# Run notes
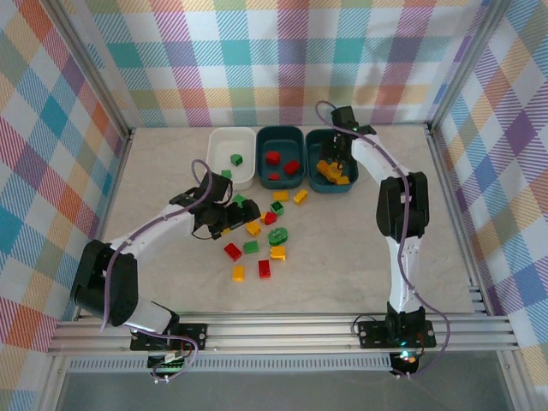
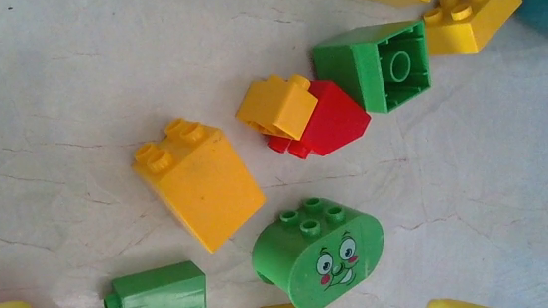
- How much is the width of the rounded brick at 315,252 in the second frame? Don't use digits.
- Fifty-five millimetres
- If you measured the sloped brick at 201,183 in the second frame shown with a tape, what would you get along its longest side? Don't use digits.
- Forty-eight millimetres
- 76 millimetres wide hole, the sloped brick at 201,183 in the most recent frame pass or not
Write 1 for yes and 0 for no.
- 1
